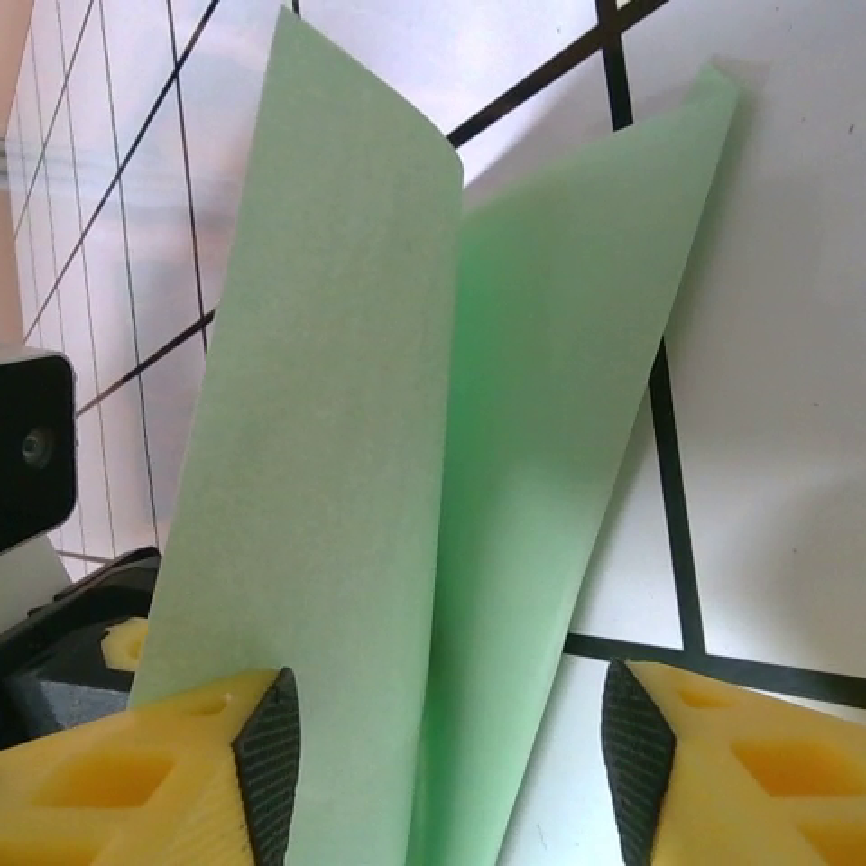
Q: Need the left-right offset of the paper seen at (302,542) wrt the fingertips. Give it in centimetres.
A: 2.1 centimetres to the left to line up with the paper seen at (302,542).
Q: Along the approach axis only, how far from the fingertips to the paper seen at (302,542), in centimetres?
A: Roughly 1.4 centimetres.
